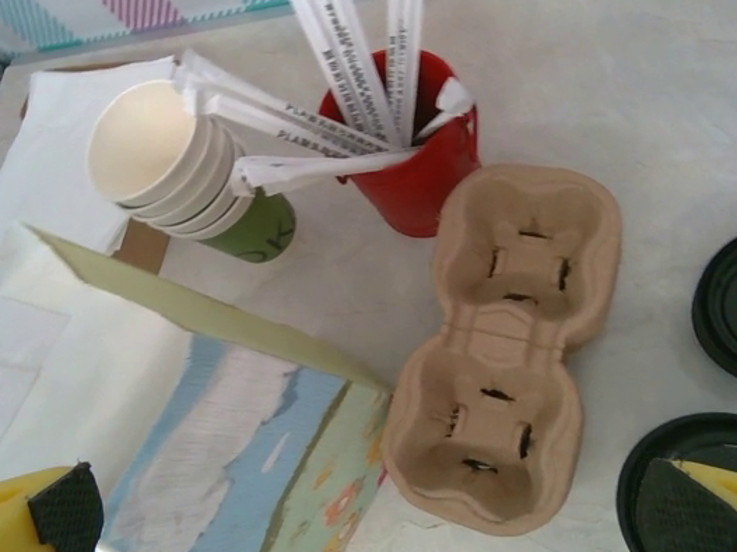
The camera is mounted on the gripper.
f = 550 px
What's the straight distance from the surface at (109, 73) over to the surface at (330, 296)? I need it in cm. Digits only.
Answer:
34.0
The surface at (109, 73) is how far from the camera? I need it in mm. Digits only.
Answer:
560
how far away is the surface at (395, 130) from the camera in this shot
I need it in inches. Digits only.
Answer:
15.7
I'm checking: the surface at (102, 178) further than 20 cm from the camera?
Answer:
Yes.
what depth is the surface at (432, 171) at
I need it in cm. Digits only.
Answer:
36.1
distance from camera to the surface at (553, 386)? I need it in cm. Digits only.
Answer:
30.6
